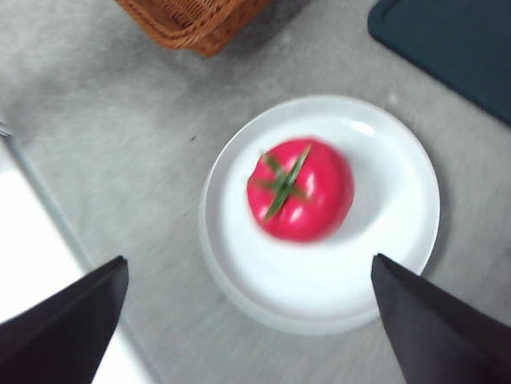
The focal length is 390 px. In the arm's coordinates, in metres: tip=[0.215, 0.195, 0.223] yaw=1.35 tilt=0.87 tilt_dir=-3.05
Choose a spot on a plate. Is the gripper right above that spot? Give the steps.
Plate: at (304, 289)
Where the gripper would land: (336, 321)
Error right in the image: about -0.024 m
Error up in the image: about 0.023 m
Image right, in the arm's axes = (cos(yaw), sin(yaw)) = (cos(1.35), sin(1.35)) = (0.219, 0.976)
Image up, in the arm's axes = (-sin(yaw), cos(yaw)) = (-0.976, 0.219)
Move = error right * image right + error up * image up = -0.024 * (0.219, 0.976) + 0.023 * (-0.976, 0.219) = (-0.028, -0.018) m
New position = tip + move = (0.215, 0.195) + (-0.028, -0.018) = (0.187, 0.177) m
Distance to move = sqrt((-0.028)^2 + (-0.018)^2) = 0.033 m
Lined up (within 0.02 m)? 0.033 >= 0.02, so no
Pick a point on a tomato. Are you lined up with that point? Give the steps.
Tomato: at (300, 185)
Where the gripper would land: (336, 321)
Error right in the image: about -0.011 m
Error up in the image: about 0.086 m
Image right, in the arm's axes = (cos(yaw), sin(yaw)) = (cos(1.35), sin(1.35)) = (0.219, 0.976)
Image up, in the arm's axes = (-sin(yaw), cos(yaw)) = (-0.976, 0.219)
Move = error right * image right + error up * image up = -0.011 * (0.219, 0.976) + 0.086 * (-0.976, 0.219) = (-0.086, 0.008) m
New position = tip + move = (0.215, 0.195) + (-0.086, 0.008) = (0.129, 0.203) m
Distance to move = sqrt((-0.086)^2 + 0.008^2) = 0.086 m
Lined up (within 0.02 m)? 0.086 >= 0.02, so no
